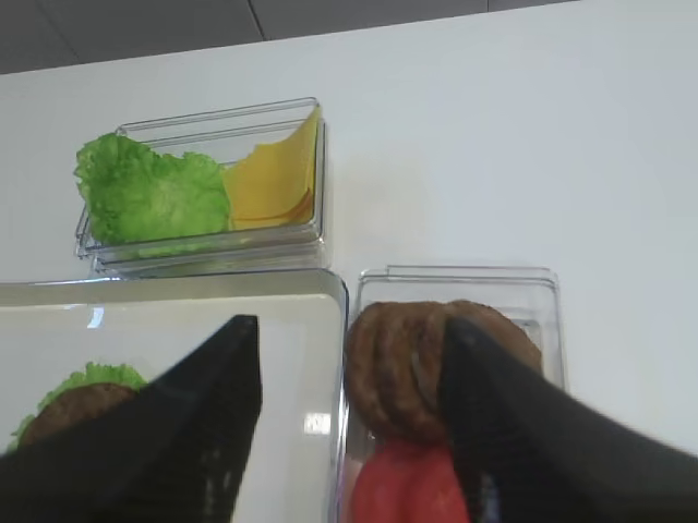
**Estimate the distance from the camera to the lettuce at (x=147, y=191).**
0.476 metres

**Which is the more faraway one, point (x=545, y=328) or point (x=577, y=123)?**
point (x=577, y=123)

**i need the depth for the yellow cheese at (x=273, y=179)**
0.455 metres

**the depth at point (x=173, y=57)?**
0.654 metres

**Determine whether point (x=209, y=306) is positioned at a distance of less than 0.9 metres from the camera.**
yes

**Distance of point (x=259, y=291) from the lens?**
0.440 metres

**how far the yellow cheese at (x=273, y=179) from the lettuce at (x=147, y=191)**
0.117 metres

